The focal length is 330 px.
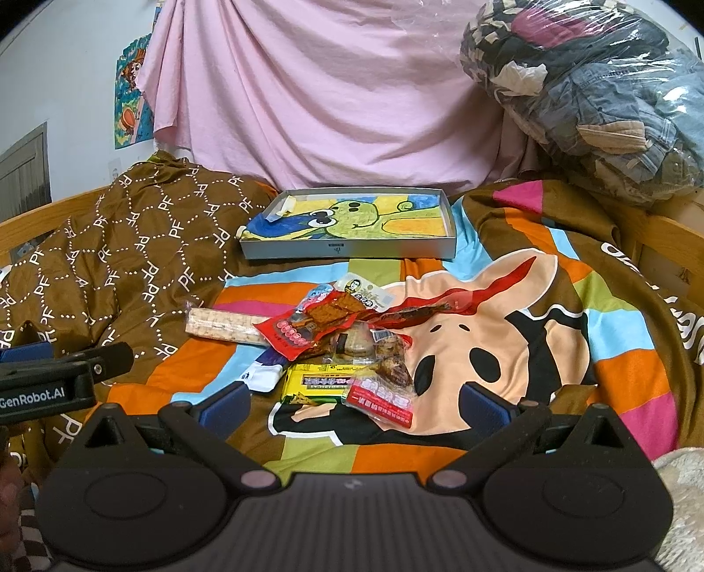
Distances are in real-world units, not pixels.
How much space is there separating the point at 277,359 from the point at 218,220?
12.60 inches

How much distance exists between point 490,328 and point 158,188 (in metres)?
0.633

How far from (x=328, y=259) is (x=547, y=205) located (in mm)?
378

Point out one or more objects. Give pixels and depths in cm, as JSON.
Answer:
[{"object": "striped blanket", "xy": [616, 379], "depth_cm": 20.1}]

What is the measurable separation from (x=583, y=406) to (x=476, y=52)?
1.820 ft

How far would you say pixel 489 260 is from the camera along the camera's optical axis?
1.455 ft

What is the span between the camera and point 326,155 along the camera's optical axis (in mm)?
667

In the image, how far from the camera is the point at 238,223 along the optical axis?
1.777 ft

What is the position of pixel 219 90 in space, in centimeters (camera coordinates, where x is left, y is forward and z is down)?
(32.7, 60.9, -51.8)

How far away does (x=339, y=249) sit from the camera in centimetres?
49.5

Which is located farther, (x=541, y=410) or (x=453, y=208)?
(x=453, y=208)

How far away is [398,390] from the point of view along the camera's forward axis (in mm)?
284

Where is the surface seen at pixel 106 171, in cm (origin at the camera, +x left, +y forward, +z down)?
(83.4, 78.6, -45.1)

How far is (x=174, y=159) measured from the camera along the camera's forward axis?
0.638m

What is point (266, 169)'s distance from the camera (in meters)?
0.685

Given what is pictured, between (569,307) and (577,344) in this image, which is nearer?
(577,344)

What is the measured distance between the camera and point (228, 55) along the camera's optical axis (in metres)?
0.569
